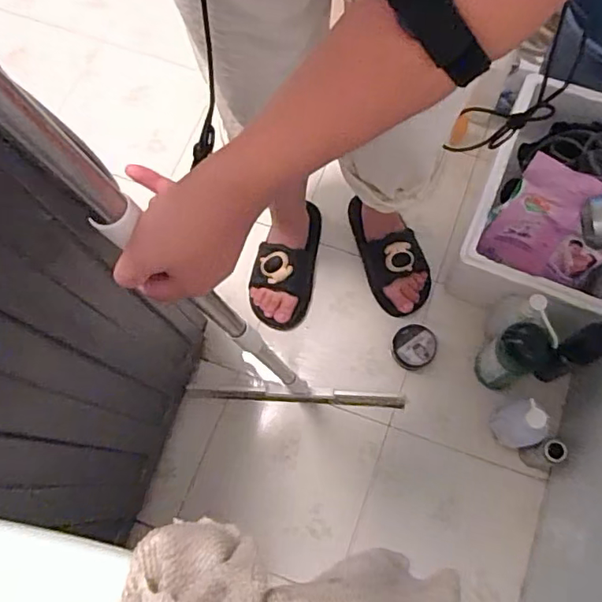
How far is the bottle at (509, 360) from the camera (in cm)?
93.2
